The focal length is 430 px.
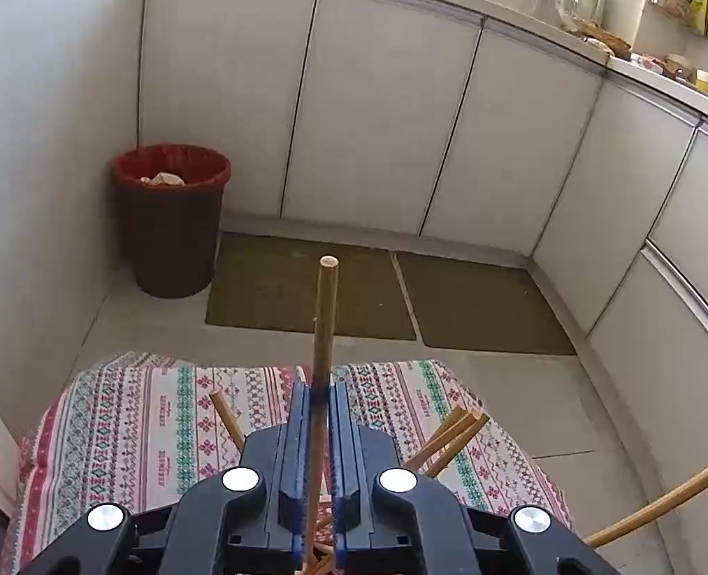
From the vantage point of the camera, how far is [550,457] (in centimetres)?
81.8

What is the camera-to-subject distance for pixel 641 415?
0.81m

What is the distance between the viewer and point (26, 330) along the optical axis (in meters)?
0.53

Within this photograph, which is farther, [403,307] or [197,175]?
[403,307]

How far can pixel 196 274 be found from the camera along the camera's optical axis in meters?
0.96

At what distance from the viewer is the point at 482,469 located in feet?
1.55

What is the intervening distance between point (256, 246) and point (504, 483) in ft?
3.03

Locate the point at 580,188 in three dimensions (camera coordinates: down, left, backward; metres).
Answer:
(-0.284, -0.661, -1.108)

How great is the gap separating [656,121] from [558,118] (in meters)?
0.30

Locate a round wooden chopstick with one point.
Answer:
(324, 316)

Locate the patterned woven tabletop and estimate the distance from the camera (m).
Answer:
(126,422), 0.409 m

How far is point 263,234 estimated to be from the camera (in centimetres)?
121.0

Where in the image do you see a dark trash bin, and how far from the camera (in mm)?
(171, 222), 822 mm

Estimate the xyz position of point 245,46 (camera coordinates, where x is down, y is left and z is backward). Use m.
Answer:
(-0.559, 0.241, -0.863)

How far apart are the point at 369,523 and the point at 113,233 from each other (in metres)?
1.03

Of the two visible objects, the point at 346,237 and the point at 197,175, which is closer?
the point at 197,175

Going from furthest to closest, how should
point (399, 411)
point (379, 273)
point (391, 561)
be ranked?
point (379, 273) → point (399, 411) → point (391, 561)

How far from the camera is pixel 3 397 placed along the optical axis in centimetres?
45.4

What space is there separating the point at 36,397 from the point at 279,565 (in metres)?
0.73

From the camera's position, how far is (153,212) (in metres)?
0.80
